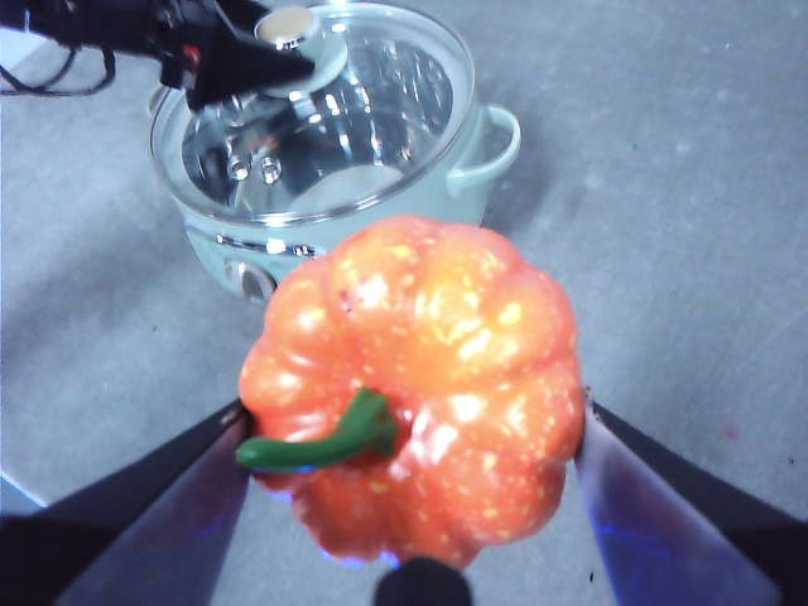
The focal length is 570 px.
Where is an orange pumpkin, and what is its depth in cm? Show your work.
Position in the image: (429, 379)
Edges: (241, 375), (583, 404)
Apparent size = √((583 − 241)² + (404 − 375)²) = 343 px
Real size ≈ 6.7 cm
Distance from the camera = focal length × real size ÷ apparent size = 570 × 6.7 ÷ 343 = 11.1 cm
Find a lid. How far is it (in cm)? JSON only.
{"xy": [327, 115], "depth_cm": 52.1}
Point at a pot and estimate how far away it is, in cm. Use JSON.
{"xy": [467, 163], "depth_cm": 39.2}
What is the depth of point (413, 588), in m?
0.078
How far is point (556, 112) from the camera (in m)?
0.576
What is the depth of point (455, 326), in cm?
10.4
